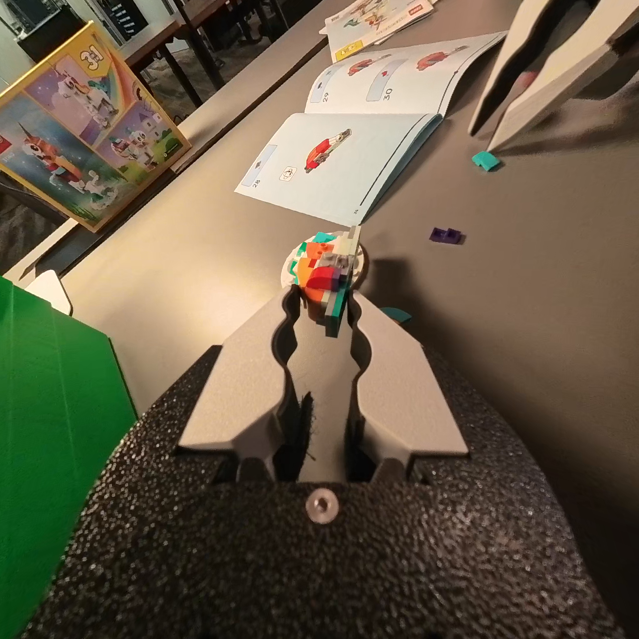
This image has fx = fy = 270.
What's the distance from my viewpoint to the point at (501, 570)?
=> It's about 4 centimetres away.
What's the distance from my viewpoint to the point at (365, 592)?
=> It's about 4 centimetres away.
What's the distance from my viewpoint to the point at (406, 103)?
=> It's about 24 centimetres away.
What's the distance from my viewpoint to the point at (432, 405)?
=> It's about 7 centimetres away.
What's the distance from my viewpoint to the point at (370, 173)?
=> It's about 22 centimetres away.
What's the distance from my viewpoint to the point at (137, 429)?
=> It's about 7 centimetres away.
